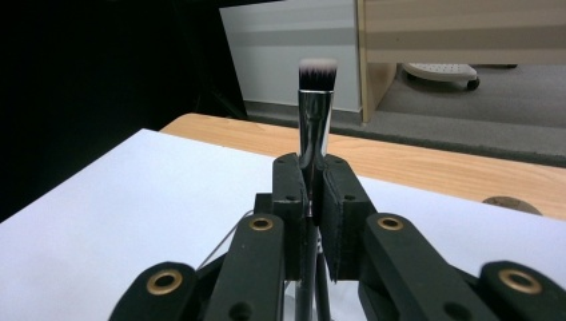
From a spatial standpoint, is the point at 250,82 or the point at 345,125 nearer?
the point at 345,125

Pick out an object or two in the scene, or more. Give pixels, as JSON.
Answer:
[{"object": "makeup brush", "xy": [317, 100]}]

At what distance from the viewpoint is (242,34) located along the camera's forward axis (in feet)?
4.861

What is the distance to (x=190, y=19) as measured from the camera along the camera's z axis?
1.295 m

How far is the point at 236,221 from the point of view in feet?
1.005

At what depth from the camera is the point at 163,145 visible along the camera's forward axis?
0.465 m

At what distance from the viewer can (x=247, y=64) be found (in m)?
1.579

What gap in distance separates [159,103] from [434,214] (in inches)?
54.42

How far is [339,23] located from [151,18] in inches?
32.60

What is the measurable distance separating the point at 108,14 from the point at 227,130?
1.020 meters

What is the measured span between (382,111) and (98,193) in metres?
1.416

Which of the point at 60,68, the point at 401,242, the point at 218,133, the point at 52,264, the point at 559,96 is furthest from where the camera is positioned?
the point at 559,96

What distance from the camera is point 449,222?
253mm

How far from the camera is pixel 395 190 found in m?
0.296

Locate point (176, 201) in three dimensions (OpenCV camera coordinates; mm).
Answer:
(-127, 48, 350)

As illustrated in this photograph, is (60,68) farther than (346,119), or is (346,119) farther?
(346,119)

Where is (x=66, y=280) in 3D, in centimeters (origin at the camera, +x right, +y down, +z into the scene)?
(-21.5, 11.9, 28.7)

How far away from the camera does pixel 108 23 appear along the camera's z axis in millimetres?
1144
